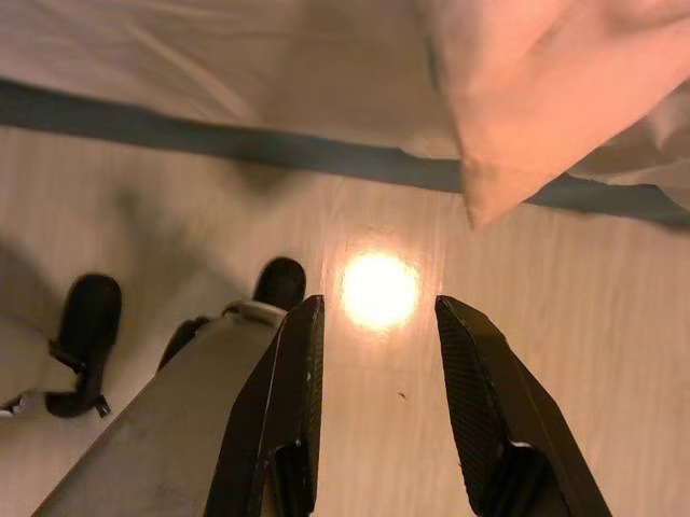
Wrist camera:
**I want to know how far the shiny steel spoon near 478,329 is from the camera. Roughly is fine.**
I don't see a shiny steel spoon.

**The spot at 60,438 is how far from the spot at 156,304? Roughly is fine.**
9 in

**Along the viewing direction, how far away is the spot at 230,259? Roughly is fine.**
25 in

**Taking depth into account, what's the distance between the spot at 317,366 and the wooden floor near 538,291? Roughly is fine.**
26 in

